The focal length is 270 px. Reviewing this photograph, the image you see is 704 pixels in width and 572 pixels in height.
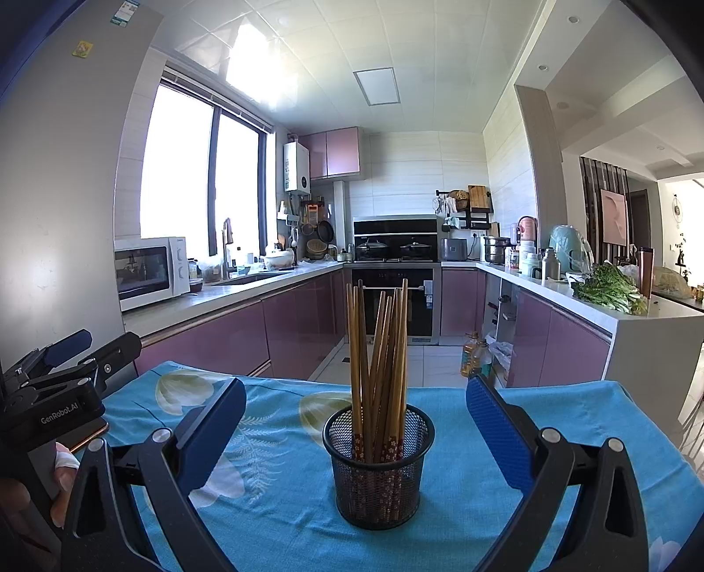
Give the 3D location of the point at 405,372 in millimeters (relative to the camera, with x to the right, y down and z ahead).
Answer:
(44, 58, 228)

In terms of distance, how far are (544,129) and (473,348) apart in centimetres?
167.2

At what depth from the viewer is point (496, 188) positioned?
7.387 ft

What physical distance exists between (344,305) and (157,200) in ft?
5.924

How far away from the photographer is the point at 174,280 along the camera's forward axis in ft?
2.869

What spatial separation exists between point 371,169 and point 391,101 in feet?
2.978

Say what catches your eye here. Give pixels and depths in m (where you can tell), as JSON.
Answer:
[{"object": "microwave", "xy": [150, 271], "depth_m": 0.773}, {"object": "blue flowered tablecloth", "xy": [462, 528]}, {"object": "black mesh holder", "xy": [377, 467]}]

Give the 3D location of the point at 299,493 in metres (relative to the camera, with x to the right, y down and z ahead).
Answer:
(-0.055, 0.191, 0.223)

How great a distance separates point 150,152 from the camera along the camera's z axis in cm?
103.1

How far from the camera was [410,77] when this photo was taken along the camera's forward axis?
1452 mm

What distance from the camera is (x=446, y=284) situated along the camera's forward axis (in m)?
2.282

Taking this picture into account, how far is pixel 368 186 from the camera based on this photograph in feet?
9.100

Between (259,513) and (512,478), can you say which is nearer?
(512,478)

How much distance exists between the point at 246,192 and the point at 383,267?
140.2 centimetres

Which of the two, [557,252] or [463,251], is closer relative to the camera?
[557,252]

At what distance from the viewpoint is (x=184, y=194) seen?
4.536 ft

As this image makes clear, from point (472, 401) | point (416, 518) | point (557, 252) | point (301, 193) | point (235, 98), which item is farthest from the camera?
point (301, 193)

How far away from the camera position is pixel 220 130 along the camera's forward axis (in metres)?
1.592
